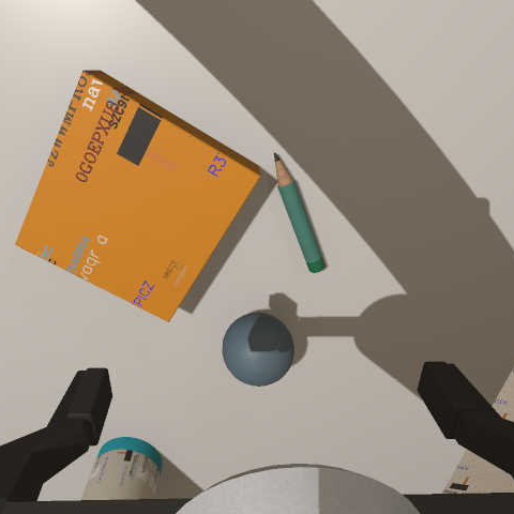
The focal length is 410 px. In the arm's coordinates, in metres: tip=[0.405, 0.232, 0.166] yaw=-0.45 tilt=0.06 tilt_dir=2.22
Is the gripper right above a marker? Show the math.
Marker: at (299, 218)
Going straight down, the gripper lands at: (253, 216)
Gap right in the image ≈ 0.033 m
Gap up in the image ≈ 0.003 m
Image right, in the arm's axes = (cos(yaw), sin(yaw)) = (cos(-0.45), sin(-0.45)) = (0.900, -0.435)
Image up, in the arm's axes = (-sin(yaw), cos(yaw)) = (0.435, 0.900)
Move = gap right × image right + gap up × image up = 0.033 × (0.900, -0.435) + 0.003 × (0.435, 0.900) = (0.031, -0.012) m
New position = tip + move = (0.405, 0.232) + (0.031, -0.012) = (0.436, 0.220) m
Length of the move = √(0.031² + (-0.012)²) = 0.033 m
Lined up (within 0.02 m)? 0.033 ≥ 0.02, so no
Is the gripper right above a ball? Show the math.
Ball: at (258, 349)
Going straight down, the gripper lands at: (253, 216)
Gap right in the image ≈ 0.005 m
Gap up in the image ≈ -0.083 m
Image right, in the arm's axes = (cos(yaw), sin(yaw)) = (cos(-0.45), sin(-0.45)) = (0.900, -0.435)
Image up, in the arm's axes = (-sin(yaw), cos(yaw)) = (0.435, 0.900)
Move = gap right × image right + gap up × image up = 0.005 × (0.900, -0.435) + (-0.083) × (0.435, 0.900) = (-0.032, -0.077) m
New position = tip + move = (0.405, 0.232) + (-0.032, -0.077) = (0.373, 0.155) m
Length of the move = √((-0.032)² + (-0.077)²) = 0.083 m
Lined up (within 0.02 m)? 0.083 ≥ 0.02, so no
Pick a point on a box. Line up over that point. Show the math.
Box: at (134, 196)
Going straight down, the gripper lands at: (253, 216)
Gap right in the image ≈ -0.080 m
Gap up in the image ≈ 0.025 m
Image right, in the arm's axes = (cos(yaw), sin(yaw)) = (cos(-0.45), sin(-0.45)) = (0.900, -0.435)
Image up, in the arm's axes = (-sin(yaw), cos(yaw)) = (0.435, 0.900)
Move = gap right × image right + gap up × image up = -0.080 × (0.900, -0.435) + 0.025 × (0.435, 0.900) = (-0.061, 0.057) m
New position = tip + move = (0.405, 0.232) + (-0.061, 0.057) = (0.344, 0.289) m
Length of the move = √((-0.061)² + 0.057²) = 0.083 m
Lined up before the move (within 0.02 m)? 0.083 ≥ 0.02, so no
